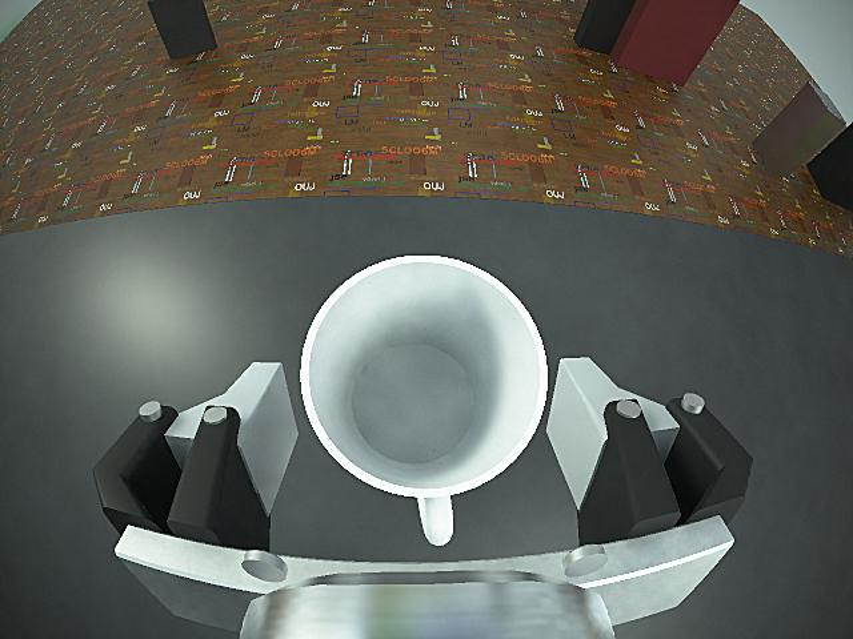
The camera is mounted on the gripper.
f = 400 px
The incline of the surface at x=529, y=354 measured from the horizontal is 88°.
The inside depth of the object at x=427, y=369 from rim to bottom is 0.10 meters.
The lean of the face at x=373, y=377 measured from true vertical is 90°.
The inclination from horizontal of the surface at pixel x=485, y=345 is 87°.
